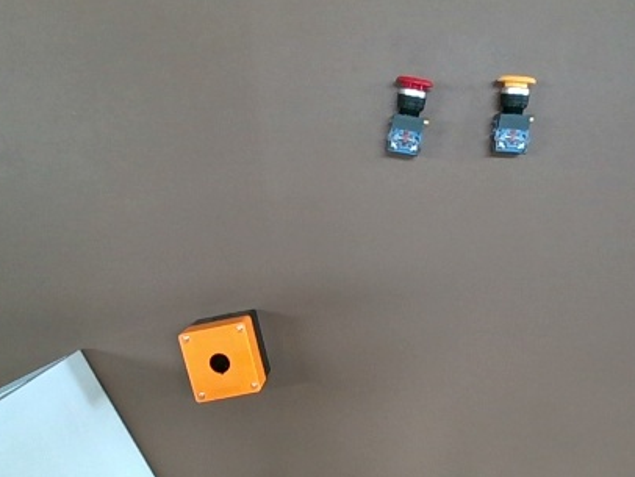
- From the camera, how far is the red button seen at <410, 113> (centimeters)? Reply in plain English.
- Measured from the camera, the red button seen at <410, 113> is 63.1cm away.
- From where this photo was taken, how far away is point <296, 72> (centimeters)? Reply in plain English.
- By my estimate, point <296, 72> is 65.8cm from the camera.
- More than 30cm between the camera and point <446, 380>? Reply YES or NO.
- YES
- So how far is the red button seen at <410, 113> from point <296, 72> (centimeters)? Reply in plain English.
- The actual distance between the red button seen at <410, 113> and point <296, 72> is close to 12.9cm.
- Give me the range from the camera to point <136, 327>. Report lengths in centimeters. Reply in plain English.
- The z-distance from the camera to point <136, 327> is 70.9cm.
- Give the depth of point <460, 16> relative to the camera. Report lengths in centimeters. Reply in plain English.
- Looking through the camera, point <460, 16> is about 63.3cm away.
